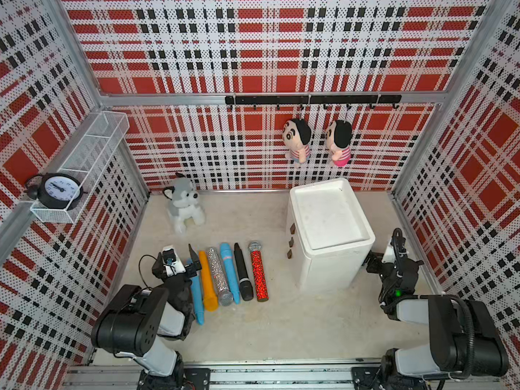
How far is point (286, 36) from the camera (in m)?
0.79
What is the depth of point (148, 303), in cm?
50.7
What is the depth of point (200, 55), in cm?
82.3
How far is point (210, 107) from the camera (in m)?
0.97
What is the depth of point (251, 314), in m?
0.88
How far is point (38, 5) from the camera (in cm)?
68.9
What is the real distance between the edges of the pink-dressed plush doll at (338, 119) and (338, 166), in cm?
16.9
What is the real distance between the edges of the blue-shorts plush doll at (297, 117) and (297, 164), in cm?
16.6
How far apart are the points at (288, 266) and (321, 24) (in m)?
0.78
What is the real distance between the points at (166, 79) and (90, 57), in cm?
23.0
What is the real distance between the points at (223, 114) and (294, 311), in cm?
75.0
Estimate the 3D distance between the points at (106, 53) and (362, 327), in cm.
118.2
